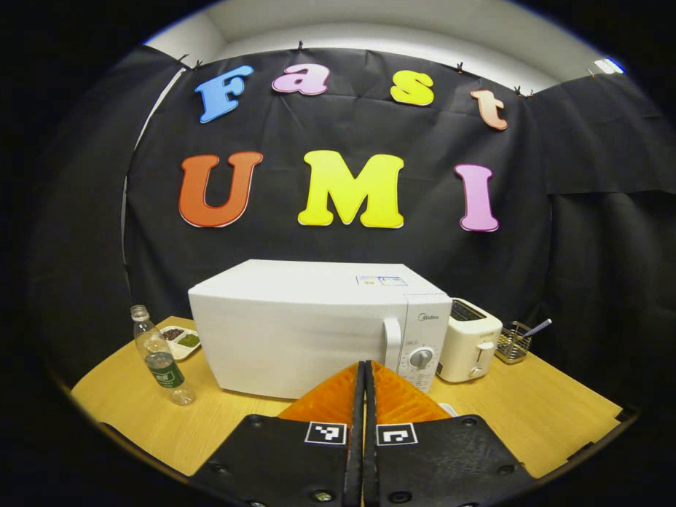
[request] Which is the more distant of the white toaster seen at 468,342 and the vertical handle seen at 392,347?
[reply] white toaster
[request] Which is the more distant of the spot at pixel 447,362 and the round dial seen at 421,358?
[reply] spot at pixel 447,362
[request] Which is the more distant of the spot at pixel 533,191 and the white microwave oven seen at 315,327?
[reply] spot at pixel 533,191
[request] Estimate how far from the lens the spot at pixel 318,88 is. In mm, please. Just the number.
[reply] 682
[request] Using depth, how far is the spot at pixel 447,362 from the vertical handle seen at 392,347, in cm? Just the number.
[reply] 20.5
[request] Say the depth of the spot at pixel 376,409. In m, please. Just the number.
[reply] 0.086
